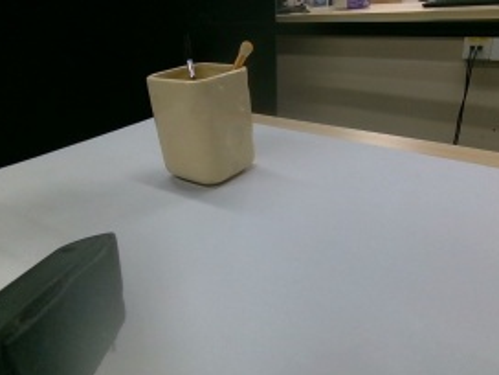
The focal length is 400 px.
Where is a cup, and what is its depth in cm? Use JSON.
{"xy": [202, 125], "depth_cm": 38.6}
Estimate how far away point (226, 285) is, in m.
0.283
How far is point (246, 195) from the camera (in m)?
0.401
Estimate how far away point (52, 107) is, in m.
0.821
